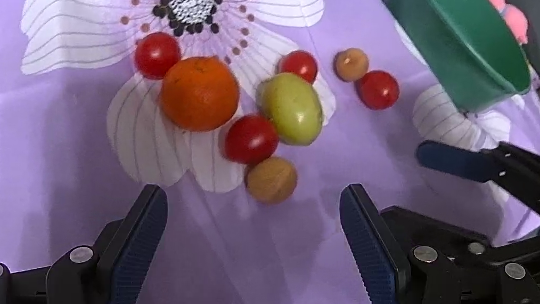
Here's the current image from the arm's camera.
Q1. Moving the pink plush toy located at (514, 18) toward the green fruit located at (289, 105): up or down, as seen in the picture?
a. down
b. up
A1. a. down

Q2. Which direction, right or left, would a robot push the orange fruit located at (198, 97) to get it to the pink plush toy located at (514, 18)?
a. left
b. right
A2. b. right

Q3. Hey, can you tell me if the green fruit located at (289, 105) is narrower than 50 mm?
a. No
b. Yes
A3. b. Yes

Q4. Based on the image, is the orange fruit located at (198, 97) less than 17 mm across?
a. No
b. Yes
A4. a. No

Q5. Horizontal direction for moving the orange fruit located at (198, 97) to the green fruit located at (289, 105)? (left/right)
a. right
b. left
A5. a. right

